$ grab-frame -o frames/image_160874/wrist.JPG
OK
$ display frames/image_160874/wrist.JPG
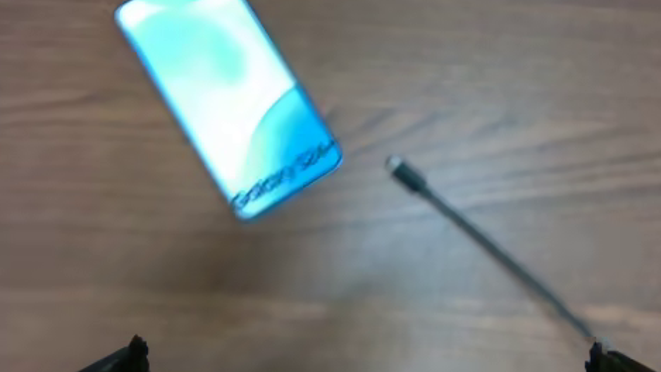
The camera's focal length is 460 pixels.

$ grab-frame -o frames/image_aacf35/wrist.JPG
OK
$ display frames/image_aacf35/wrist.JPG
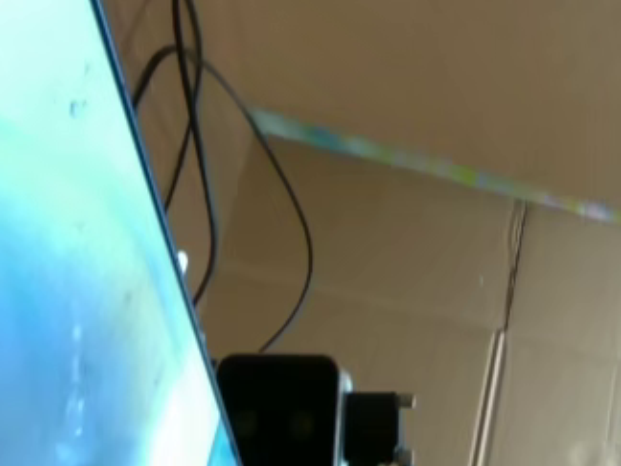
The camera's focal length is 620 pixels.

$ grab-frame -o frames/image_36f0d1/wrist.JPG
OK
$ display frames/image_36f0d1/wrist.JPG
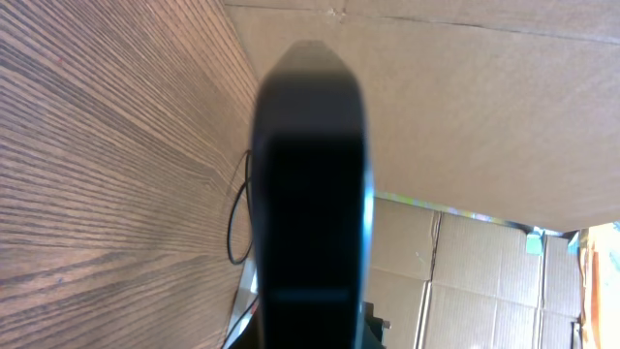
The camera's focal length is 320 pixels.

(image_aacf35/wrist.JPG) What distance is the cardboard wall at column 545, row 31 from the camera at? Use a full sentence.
Relative to the camera, the cardboard wall at column 545, row 31 sits at a depth of 541 mm.

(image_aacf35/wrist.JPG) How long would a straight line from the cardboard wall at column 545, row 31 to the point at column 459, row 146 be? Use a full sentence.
From the cardboard wall at column 545, row 31 to the point at column 459, row 146 it is 315 mm.

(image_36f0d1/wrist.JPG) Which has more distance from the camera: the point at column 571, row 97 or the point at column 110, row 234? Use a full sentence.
Of the point at column 110, row 234 and the point at column 571, row 97, the one sitting further away is the point at column 571, row 97.

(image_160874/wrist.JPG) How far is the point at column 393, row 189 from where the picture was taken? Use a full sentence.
The distance from the camera to the point at column 393, row 189 comes out to 292 mm.

